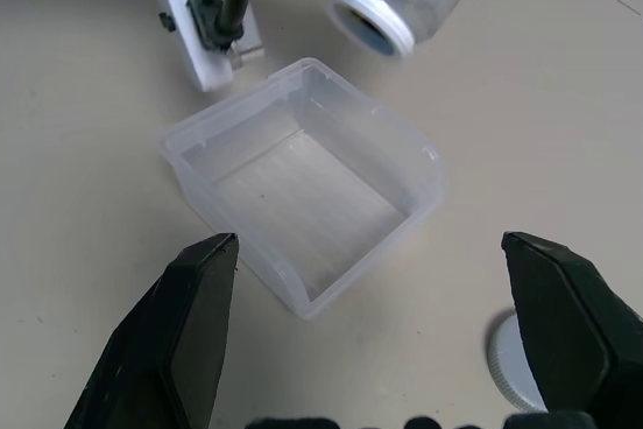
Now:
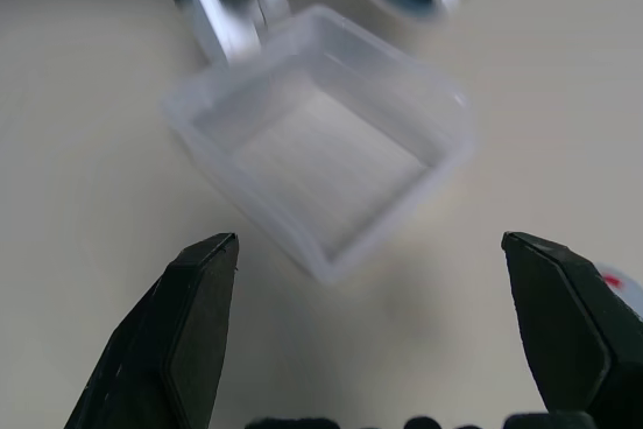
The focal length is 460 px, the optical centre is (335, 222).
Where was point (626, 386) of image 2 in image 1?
on the gripper
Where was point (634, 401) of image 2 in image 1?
on the gripper
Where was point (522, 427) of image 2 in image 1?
on the gripper
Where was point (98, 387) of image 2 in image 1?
on the gripper
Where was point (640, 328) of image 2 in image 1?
on the gripper
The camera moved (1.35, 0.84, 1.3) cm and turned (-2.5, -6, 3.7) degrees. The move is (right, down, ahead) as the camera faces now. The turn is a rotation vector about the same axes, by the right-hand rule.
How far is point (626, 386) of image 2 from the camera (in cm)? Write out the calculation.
Same point in image 1: it moves with the camera, so can't triangulate
Depth ≈ 7.3 cm
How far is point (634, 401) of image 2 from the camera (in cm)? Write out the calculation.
Same point in image 1: it moves with the camera, so can't triangulate
Depth ≈ 7.3 cm
